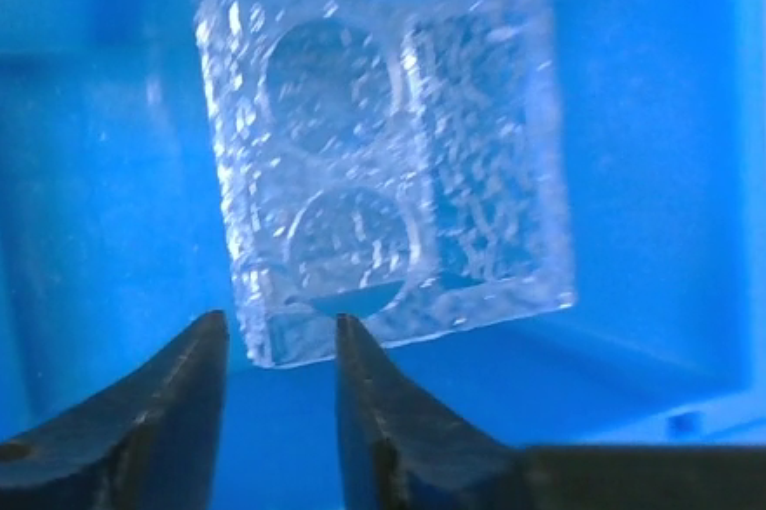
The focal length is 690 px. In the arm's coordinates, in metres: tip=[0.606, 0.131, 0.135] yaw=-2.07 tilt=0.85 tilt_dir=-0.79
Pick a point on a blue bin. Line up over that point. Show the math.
Blue bin: pixel (20, 14)
Where the gripper would land: (242, 308)
Error right in the image ~ -0.055 m
Error up in the image ~ 0.078 m
Image right, in the arm's axes = (cos(yaw), sin(yaw)) = (cos(-2.07), sin(-2.07)) = (-0.479, -0.878)
Image up, in the arm's axes = (-sin(yaw), cos(yaw)) = (0.878, -0.479)
Move = error right * image right + error up * image up = -0.055 * (-0.479, -0.878) + 0.078 * (0.878, -0.479) = (0.095, 0.011) m
Goal = tip + move = (0.606, 0.131) + (0.095, 0.011) = (0.701, 0.142) m
Length of the move = sqrt(0.095**2 + 0.011**2) = 0.096 m
Lined up before moving (within 0.02 m)? 0.096 >= 0.02, so no
